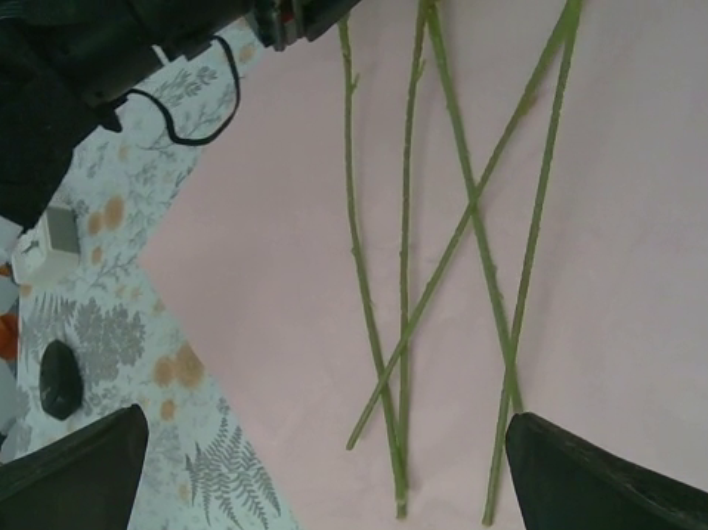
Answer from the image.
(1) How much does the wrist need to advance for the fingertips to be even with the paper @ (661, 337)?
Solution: Close to 5.0 inches.
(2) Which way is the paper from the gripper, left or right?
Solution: Going by the photo, right.
